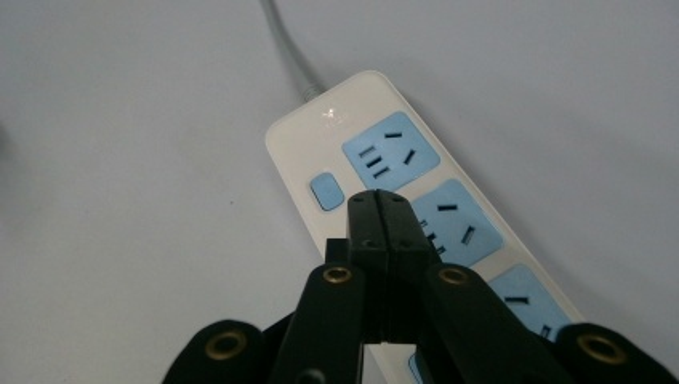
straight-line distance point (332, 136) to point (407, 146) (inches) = 1.4
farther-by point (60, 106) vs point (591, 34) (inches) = 3.3
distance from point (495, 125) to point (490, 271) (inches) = 3.4
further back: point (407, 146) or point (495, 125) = point (495, 125)
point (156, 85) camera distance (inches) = 10.0
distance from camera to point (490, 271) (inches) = 5.1
